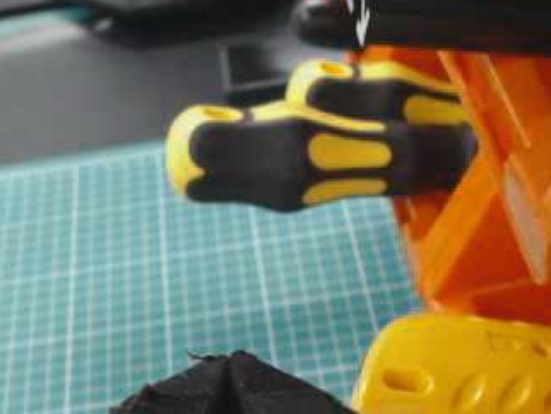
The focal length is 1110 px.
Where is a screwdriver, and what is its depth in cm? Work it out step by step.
Position in the image: (281, 156)
Opposite edges: (314, 205), (325, 113)
Apparent size = √((325 − 314)² + (205 − 113)²) = 93 px
Actual size ≈ 2.6 cm
Distance from the camera = focal length × actual size ÷ apparent size = 1110 × 2.6 ÷ 93 = 31.0 cm
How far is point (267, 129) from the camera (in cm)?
31.0
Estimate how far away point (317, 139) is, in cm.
31.0
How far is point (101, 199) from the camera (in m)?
0.610
